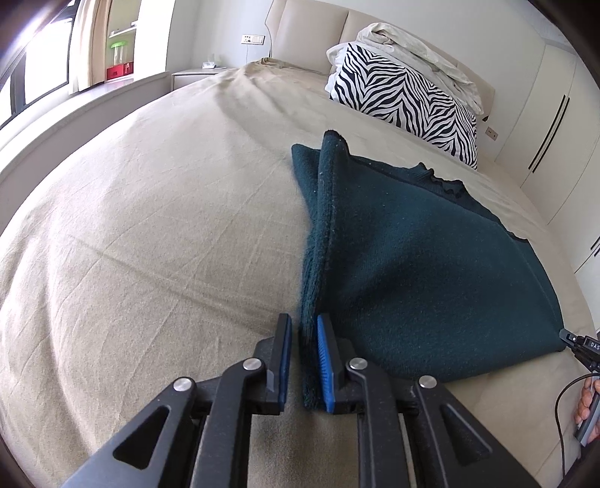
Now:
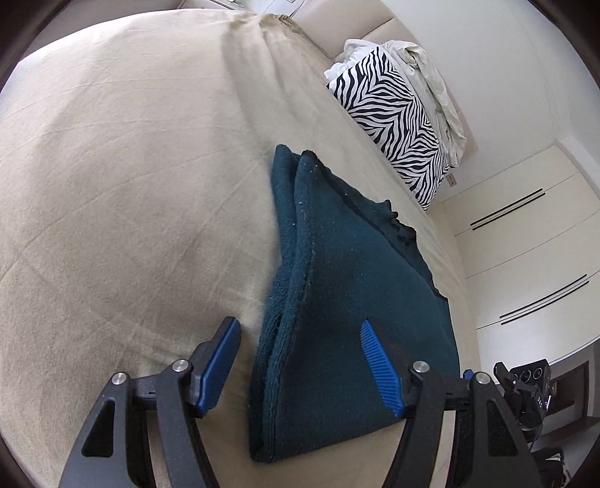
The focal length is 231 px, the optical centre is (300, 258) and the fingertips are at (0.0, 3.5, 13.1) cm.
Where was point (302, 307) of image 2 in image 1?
[331, 249]
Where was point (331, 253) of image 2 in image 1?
[358, 208]
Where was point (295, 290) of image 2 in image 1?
[320, 237]
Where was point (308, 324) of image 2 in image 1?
[342, 265]
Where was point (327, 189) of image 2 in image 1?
[350, 161]
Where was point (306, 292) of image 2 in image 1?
[331, 237]
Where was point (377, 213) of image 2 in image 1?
[412, 175]
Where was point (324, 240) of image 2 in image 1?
[349, 199]
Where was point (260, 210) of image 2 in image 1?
[285, 195]
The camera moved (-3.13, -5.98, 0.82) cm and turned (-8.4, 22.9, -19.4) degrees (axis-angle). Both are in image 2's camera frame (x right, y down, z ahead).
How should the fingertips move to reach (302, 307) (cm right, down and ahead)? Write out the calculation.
Match in image 1: (331, 249)
Lens distortion: small
Corrected for the turn = (331, 249) rotated by (8.4, -22.9, 19.4) degrees = (246, 209)
Disparity in y = 209 - 307 = -98 px
Pixels from centre = 209 - 258 = -49 px
Depth = (focal length · move down - pixels from centre · move ahead) / disparity = (231 · (-5.98) - (-49) · 0.82) / (-98) = (-1381.38 - (-40.18)) / (-98) = -1341.2 / (-98) = 13.7 cm
Right of the camera = (x - centre x) · depth / focal length = (302 - 300) · 13.7 / 231 = 0.1 cm
Down from the camera = (y - centre y) · depth / focal length = (307 - 258) · 13.7 / 231 = 2.9 cm
Offset = (right, down, depth) - fingertips = (0.1, 2.9, 13.7) - (0.0, 3.5, 13.1) = (0.1, -0.6, 0.6) cm
Would the fingertips close on that exact spot? maybe
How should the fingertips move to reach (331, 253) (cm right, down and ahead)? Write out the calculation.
Match in image 1: (358, 208)
Lens distortion: small
Corrected for the turn = (358, 208) rotated by (8.4, -22.9, 19.4) degrees = (285, 181)
Disparity in y = 181 - 253 = -72 px
Pixels from centre = 181 - 258 = -77 px
Depth = (focal length · move down - pixels from centre · move ahead) / disparity = (231 · (-5.98) - (-77) · 0.82) / (-72) = (-1381.38 - (-63.14)) / (-72) = -1318.24 / (-72) = 18.3 cm
Right of the camera = (x - centre x) · depth / focal length = (331 - 300) · 18.3 / 231 = 2.5 cm
Down from the camera = (y - centre y) · depth / focal length = (253 - 258) · 18.3 / 231 = -0.4 cm
Offset = (right, down, depth) - fingertips = (2.5, -0.4, 18.3) - (0.0, 3.5, 13.1) = (2.5, -3.9, 5.2) cm
Would the fingertips close on that exact spot? no
